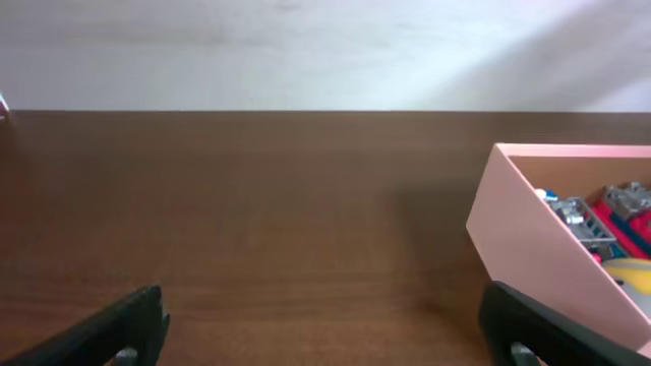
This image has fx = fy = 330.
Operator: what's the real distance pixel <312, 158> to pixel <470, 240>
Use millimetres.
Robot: Close to 234 millimetres.
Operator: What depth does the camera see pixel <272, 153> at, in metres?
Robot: Pixel <272, 153> sits about 0.485 metres away.
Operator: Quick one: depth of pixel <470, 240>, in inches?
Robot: I'd say 13.7 inches.
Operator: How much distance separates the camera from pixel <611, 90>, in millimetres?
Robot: Around 612 millimetres.
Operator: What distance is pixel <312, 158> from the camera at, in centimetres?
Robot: Pixel <312, 158> sits about 47.4 centimetres away.
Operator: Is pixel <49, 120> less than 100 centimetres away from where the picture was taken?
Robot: Yes.
